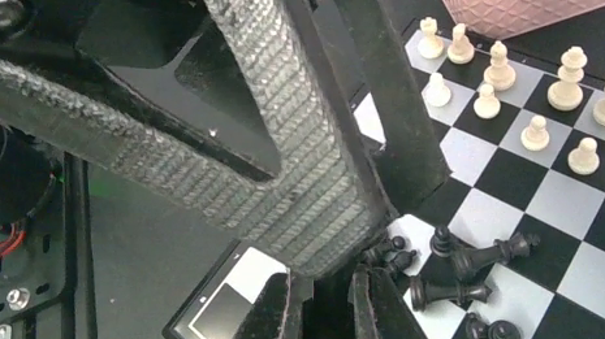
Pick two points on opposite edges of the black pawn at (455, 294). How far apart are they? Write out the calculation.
Physical span ≈ 3.9 cm
Edges: (411, 294), (489, 294)
Span in the image = 489 − 411 = 78 px
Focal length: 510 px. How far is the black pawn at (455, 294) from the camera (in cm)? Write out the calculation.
Distance = focal length × physical span ÷ span in the image = 510 × 3.9 ÷ 78 = 25.5 cm
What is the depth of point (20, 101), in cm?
7.7
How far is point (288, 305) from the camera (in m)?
0.075
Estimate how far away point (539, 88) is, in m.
0.323
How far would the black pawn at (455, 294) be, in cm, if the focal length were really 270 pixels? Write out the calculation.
Distance = focal length × physical span ÷ span in the image = 270 × 3.9 ÷ 78 = 13.5 cm
